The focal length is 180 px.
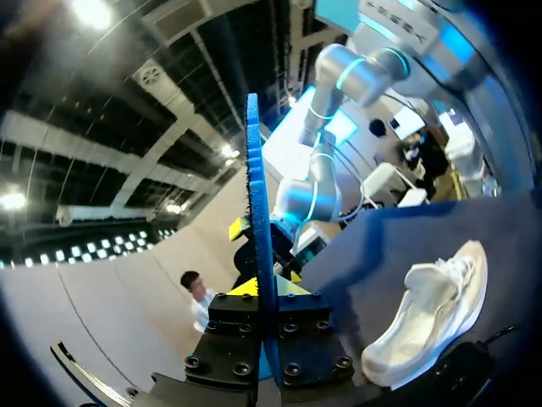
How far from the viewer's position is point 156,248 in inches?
84.80

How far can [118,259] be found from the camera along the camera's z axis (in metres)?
1.470

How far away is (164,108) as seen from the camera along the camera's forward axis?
9.627 feet

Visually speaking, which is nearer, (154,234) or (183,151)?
(183,151)

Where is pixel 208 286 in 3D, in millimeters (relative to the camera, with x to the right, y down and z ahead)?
(-883, 1141, 2334)

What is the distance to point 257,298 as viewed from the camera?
7.8 centimetres

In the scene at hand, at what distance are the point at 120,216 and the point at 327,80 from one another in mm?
5937

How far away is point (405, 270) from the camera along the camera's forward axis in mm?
344

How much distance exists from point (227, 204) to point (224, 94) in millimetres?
3020

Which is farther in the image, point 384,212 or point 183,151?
point 183,151

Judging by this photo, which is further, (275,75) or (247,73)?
(275,75)

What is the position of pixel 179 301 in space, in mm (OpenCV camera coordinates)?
(-1172, 1215, 1885)

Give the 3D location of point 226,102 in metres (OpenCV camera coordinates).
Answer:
(-1.105, -2.726, 3.963)

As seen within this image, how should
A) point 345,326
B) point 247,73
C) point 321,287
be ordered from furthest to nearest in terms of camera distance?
1. point 247,73
2. point 321,287
3. point 345,326

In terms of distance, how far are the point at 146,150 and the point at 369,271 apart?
181.52 inches

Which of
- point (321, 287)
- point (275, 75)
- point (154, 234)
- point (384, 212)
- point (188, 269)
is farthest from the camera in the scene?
point (154, 234)

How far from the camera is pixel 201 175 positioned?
556.8 centimetres

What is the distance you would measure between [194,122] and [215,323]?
15.285ft

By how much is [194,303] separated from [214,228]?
1.311 metres

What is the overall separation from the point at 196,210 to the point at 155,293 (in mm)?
4846

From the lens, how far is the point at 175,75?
241.8cm

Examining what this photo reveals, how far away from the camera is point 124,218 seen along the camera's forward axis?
4292 mm

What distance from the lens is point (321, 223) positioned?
2.265 meters
